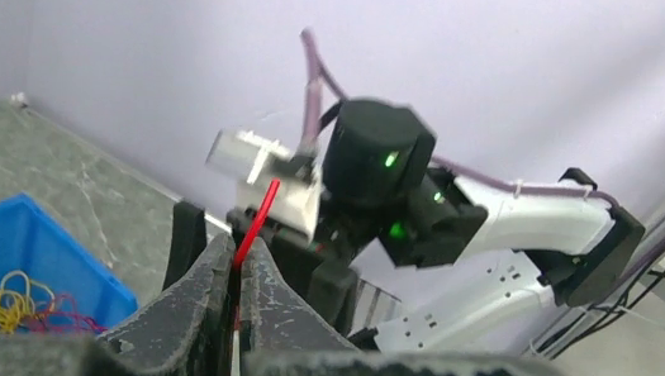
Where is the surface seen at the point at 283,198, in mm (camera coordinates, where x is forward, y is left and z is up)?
(321, 30, -6)

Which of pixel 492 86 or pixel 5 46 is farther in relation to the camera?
pixel 5 46

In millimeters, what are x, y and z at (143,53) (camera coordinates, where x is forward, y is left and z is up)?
(878, 315, 224)

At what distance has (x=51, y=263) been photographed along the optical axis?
632 mm

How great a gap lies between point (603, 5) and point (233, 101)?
524 mm

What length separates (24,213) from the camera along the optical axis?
62.1cm

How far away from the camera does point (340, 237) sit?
15.62 inches

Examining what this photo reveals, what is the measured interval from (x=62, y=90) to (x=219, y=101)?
32.3 centimetres

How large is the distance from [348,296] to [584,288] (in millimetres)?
371

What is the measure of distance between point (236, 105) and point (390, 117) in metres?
0.53

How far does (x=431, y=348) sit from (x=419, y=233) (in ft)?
0.76

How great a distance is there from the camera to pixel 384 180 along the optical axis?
0.39 metres

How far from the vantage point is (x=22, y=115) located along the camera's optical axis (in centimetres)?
91.0

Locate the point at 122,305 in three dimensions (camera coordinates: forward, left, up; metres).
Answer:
(0.589, 0.235, -0.132)

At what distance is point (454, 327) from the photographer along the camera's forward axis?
607mm

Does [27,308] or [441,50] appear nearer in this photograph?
[27,308]

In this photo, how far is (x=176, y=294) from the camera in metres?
0.10

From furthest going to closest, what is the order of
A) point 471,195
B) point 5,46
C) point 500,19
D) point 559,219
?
point 5,46, point 500,19, point 559,219, point 471,195

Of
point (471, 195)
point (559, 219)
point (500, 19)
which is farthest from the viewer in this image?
point (500, 19)

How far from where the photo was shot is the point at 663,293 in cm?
79.9

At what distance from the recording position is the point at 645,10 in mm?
702

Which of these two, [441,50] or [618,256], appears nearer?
[618,256]

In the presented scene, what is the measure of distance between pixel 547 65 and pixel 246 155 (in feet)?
1.85
